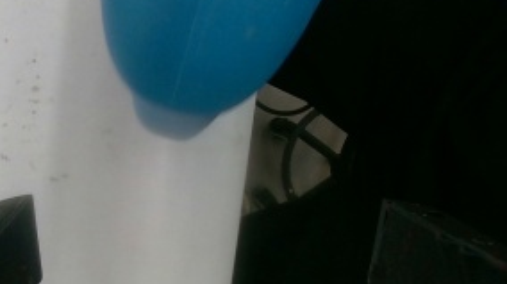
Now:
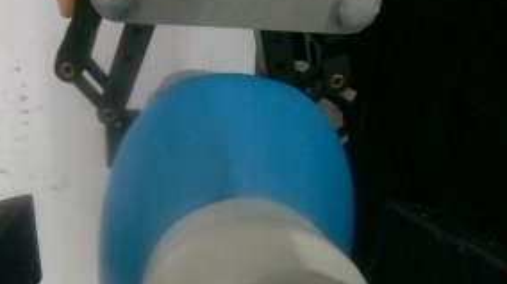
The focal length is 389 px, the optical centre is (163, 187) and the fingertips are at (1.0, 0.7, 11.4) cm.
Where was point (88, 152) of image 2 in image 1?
[91, 148]
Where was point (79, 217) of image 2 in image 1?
[74, 210]
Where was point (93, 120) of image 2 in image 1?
[101, 117]
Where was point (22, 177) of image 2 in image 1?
[22, 165]
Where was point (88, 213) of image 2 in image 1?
[84, 207]
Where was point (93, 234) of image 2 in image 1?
[89, 232]
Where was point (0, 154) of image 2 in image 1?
[4, 140]
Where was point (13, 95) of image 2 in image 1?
[26, 85]
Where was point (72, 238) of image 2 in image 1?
[64, 232]
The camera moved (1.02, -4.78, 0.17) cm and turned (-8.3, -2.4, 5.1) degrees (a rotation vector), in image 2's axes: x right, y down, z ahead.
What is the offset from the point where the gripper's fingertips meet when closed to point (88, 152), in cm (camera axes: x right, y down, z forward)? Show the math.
Same point in image 1: (91, 148)
Lens distortion: small
Corrected for the turn = (91, 148) rotated by (8.3, 2.4, -5.1) degrees = (100, 96)
Parallax in y = 96 - 152 = -56 px
Pixels from centre = 96 - 187 = -91 px
Depth = (focal length × move down - pixels from centre × move ahead) / parallax = (389 × (-4.78) - (-91) × 0.17) / (-56) = (-1859.42 - (-15.47)) / (-56) = -1843.95 / (-56) = 32.9 cm
Right of the camera = (x - centre x) × depth / focal length = (88 - 163) × 32.9 / 389 = -6.3 cm
Down from the camera = (y - centre y) × depth / focal length = (152 - 187) × 32.9 / 389 = -3.0 cm
From the fingertips = (right, down, depth) - fingertips = (-6.3, -3.0, 32.9) - (1.0, 0.7, 11.4) = (-7.3, -3.7, 21.5) cm
If I closed now, would that point be between the fingertips? no
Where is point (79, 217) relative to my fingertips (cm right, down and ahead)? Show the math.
Same point in image 1: (74, 210)
Lens distortion: small
Corrected for the turn = (74, 210) rotated by (8.3, 2.4, -5.1) degrees = (91, 161)
Parallax in y = 161 - 217 = -56 px
Pixels from centre = 161 - 187 = -26 px
Depth = (focal length × move down - pixels from centre × move ahead) / parallax = (389 × (-4.78) - (-26) × 0.17) / (-56) = (-1859.42 - (-4.42)) / (-56) = -1855 / (-56) = 33.1 cm
Right of the camera = (x - centre x) × depth / focal length = (79 - 163) × 33.1 / 389 = -7.1 cm
Down from the camera = (y - centre y) × depth / focal length = (217 - 187) × 33.1 / 389 = 2.6 cm
From the fingertips = (right, down, depth) - fingertips = (-7.1, 2.6, 33.1) - (1.0, 0.7, 11.4) = (-8.1, 1.9, 21.7) cm
If I closed now, would that point be between the fingertips? no
